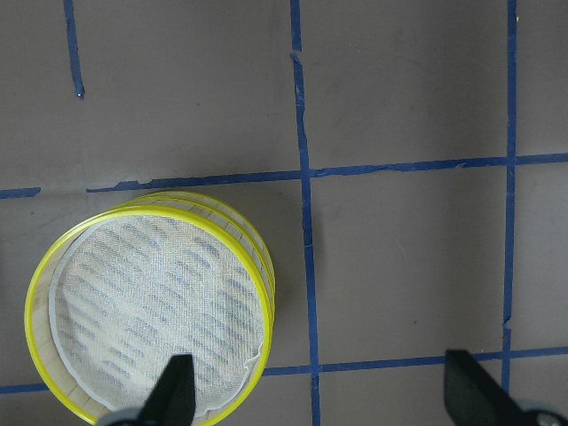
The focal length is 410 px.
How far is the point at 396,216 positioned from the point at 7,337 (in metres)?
0.484

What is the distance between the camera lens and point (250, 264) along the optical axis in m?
0.356

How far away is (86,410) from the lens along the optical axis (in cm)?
38.2

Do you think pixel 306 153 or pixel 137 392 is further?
pixel 306 153

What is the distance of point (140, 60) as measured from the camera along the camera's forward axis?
44.7cm

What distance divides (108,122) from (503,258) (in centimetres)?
48.0

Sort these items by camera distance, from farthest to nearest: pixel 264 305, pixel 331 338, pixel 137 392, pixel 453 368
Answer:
pixel 331 338 → pixel 137 392 → pixel 264 305 → pixel 453 368

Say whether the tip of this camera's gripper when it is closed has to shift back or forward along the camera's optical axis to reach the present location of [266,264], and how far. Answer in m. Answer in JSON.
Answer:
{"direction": "forward", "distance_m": 0.264}

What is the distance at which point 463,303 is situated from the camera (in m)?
0.495

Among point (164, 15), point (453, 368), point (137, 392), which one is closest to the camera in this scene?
point (453, 368)

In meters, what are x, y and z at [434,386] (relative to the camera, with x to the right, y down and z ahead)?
(0.184, 0.215, 0.510)

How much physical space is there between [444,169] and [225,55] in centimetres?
27.5

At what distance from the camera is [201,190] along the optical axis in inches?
18.48

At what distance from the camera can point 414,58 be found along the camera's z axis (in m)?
0.452

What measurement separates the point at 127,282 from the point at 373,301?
0.276 m

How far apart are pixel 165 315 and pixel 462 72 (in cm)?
40.6

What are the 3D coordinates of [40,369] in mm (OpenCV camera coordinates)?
(-220, 140, 368)

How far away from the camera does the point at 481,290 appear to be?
49.3 centimetres

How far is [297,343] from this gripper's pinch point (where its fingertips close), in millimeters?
353

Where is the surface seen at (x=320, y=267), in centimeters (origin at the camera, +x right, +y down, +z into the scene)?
(4.1, 6.4, 48.5)

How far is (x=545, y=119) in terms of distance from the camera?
464mm

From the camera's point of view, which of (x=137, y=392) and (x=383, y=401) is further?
(x=383, y=401)

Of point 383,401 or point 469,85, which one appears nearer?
point 469,85

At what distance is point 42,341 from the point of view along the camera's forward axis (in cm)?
37.4

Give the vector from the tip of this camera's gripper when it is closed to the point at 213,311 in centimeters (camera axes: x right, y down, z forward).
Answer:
(-8.2, 3.7, 23.8)

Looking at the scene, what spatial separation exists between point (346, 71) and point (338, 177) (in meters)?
0.116

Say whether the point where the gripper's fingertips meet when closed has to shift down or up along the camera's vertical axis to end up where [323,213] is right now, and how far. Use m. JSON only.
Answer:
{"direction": "up", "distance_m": 0.057}
